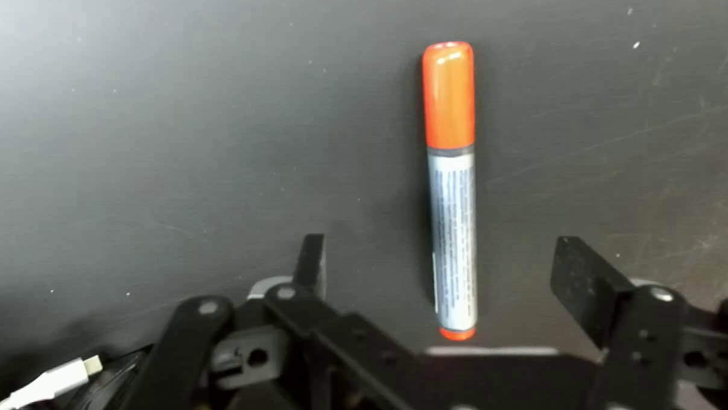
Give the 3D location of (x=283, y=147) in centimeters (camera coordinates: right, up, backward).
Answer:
(-3.3, 2.3, -18.0)

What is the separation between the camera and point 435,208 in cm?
18.5

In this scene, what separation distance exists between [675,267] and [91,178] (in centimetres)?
26.8

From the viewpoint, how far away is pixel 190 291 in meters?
0.206

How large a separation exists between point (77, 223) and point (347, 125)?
0.401 ft

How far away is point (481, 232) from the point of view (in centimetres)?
20.3

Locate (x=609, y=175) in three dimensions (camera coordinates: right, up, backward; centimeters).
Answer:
(10.7, 1.3, -19.5)

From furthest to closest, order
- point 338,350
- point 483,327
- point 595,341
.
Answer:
point 483,327, point 595,341, point 338,350

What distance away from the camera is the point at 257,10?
0.521ft

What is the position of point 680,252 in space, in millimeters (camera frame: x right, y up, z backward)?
(151, -23, -214)

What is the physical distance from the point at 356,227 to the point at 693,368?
0.409 ft

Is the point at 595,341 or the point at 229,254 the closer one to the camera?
the point at 595,341

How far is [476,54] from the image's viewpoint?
0.557 feet

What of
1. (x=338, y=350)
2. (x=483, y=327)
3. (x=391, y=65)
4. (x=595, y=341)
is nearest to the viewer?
(x=338, y=350)

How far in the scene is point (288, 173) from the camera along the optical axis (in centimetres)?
18.5

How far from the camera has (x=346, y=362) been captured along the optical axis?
0.278 feet

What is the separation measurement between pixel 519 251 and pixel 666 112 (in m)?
0.082

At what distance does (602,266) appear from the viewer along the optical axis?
0.135 metres

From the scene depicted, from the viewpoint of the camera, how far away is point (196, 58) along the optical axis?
0.164 meters

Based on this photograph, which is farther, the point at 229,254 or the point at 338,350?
the point at 229,254

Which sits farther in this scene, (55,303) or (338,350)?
(55,303)

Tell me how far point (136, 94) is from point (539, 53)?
15.5cm

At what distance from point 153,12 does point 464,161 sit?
126 mm
